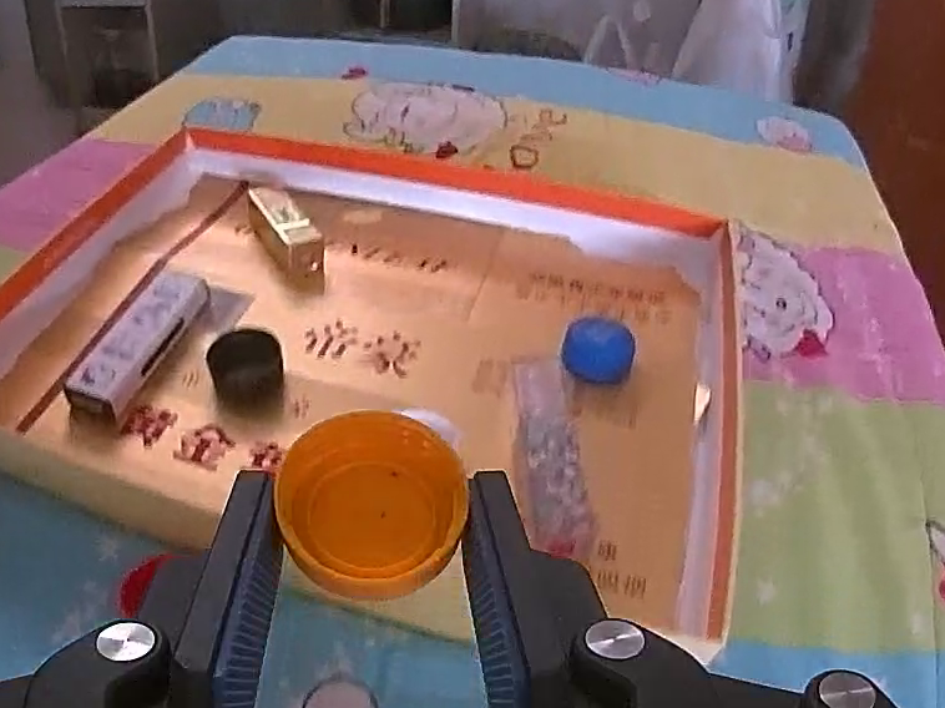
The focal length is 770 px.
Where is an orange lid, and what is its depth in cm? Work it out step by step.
Pixel: (369, 517)
Endpoints: (371, 410), (371, 600)
Apparent size = 600 - 410 = 190 px
Physical size: about 3.0 cm
Distance from the camera = focal length * physical size / apparent size = 770 * 3.0 / 190 = 12.2 cm
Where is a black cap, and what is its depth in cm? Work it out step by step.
Pixel: (244, 365)
Endpoints: (242, 329), (248, 407)
Apparent size = sqrt((248 - 242)^2 + (407 - 329)^2) = 78 px
Physical size: about 3.1 cm
Distance from the camera = focal length * physical size / apparent size = 770 * 3.1 / 78 = 30.6 cm
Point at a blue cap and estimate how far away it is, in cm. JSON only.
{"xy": [600, 349], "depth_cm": 29.7}
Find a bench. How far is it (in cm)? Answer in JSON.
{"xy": [865, 440], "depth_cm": 27.3}
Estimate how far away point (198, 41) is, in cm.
209.8
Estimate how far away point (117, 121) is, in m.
0.52
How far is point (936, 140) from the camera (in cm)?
71.3
